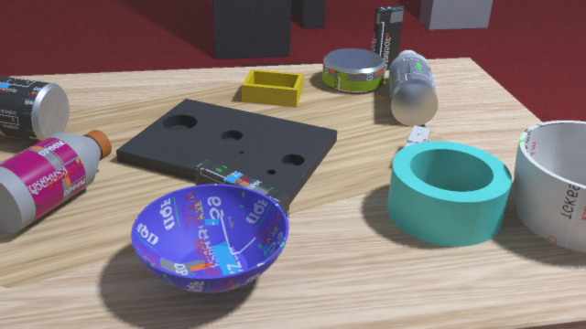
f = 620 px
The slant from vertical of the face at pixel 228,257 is 90°.
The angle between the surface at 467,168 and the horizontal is 90°.
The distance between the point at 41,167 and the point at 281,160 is 23 centimeters.
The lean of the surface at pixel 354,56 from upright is 90°.
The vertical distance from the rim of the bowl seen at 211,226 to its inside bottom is 4 centimeters.
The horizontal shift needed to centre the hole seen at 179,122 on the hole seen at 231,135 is 7 centimeters.
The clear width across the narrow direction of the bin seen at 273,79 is 4 centimeters.
